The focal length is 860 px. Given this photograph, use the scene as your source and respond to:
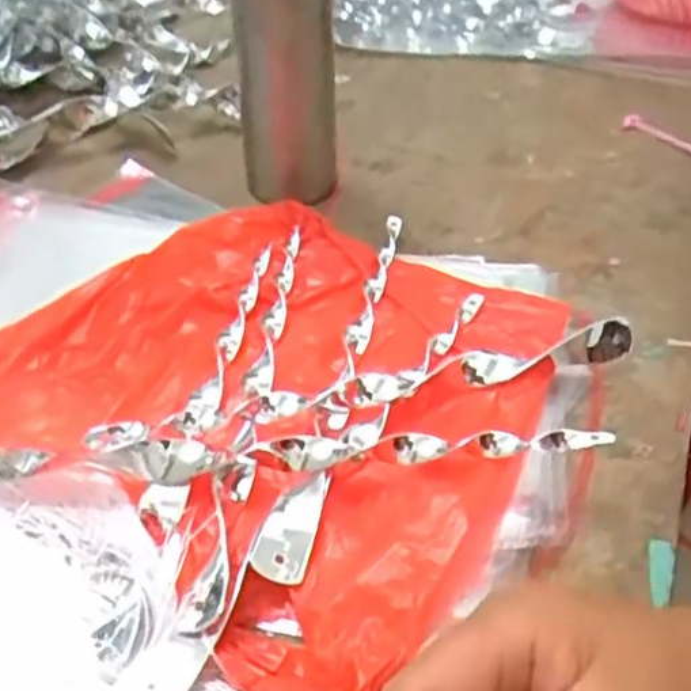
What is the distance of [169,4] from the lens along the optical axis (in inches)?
36.46

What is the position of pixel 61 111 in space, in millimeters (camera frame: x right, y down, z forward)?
(-221, -182, 696)

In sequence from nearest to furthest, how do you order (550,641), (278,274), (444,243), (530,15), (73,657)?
1. (550,641)
2. (73,657)
3. (278,274)
4. (444,243)
5. (530,15)

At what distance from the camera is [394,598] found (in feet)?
1.19

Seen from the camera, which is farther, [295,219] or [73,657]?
[295,219]

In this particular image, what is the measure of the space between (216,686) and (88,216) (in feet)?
1.22

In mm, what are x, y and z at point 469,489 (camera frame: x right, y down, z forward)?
(57, 66, 393)

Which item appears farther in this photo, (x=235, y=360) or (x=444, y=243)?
(x=444, y=243)

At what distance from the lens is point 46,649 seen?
36.3 cm

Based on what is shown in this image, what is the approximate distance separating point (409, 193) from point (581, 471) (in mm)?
289

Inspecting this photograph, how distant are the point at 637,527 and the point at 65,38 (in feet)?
2.05

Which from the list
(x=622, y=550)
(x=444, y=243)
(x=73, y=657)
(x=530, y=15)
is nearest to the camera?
(x=73, y=657)

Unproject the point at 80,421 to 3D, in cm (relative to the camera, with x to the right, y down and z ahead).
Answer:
(-13.5, 3.9, 45.1)

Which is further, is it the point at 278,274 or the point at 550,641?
the point at 278,274

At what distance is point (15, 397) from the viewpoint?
0.46 m

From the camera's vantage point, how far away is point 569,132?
0.72 m

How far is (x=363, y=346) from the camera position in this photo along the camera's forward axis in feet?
1.61

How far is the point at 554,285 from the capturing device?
0.55 m

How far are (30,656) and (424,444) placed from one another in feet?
0.63

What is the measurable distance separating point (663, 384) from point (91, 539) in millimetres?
318

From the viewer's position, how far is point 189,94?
71.7cm

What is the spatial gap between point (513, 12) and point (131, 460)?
2.267 feet

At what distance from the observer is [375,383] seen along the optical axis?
45.4 cm
